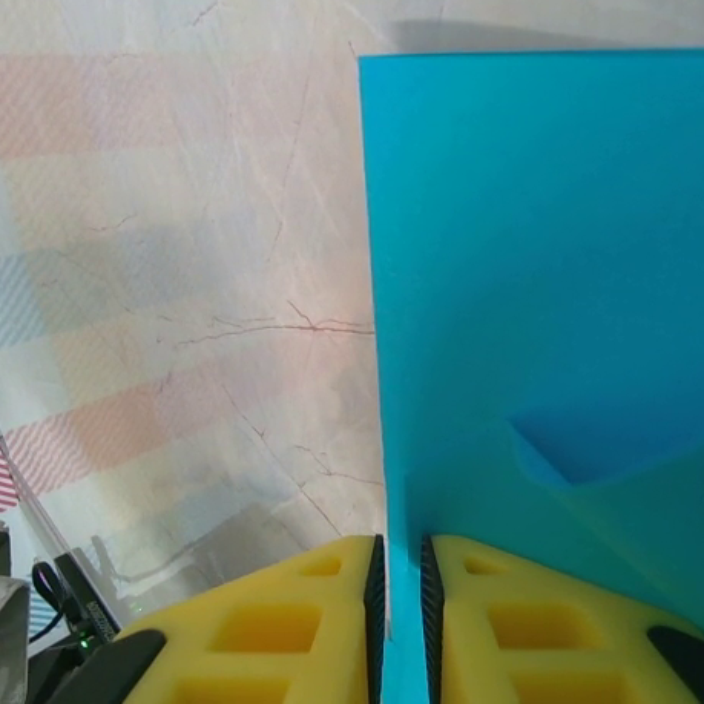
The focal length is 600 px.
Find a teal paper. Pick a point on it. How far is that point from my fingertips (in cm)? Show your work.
Where the fingertips would meet: at (404, 565), depth ≈ 9.3 cm
Teal paper: at (632, 247), depth ≈ 5.4 cm
Forward = object depth − fingertip depth = 5.4 − 9.3 = -3.9 cm
Right of the fingertips ≈ 2.0 cm
Down from the fingertips ≈ -4.3 cm
Total distance = √(forward² + right² + down²) = √((-3.9)² + 2.0² + (-4.3)²) = 6.1 cm
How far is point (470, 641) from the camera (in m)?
0.06
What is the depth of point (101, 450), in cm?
25.6
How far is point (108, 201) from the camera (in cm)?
15.7
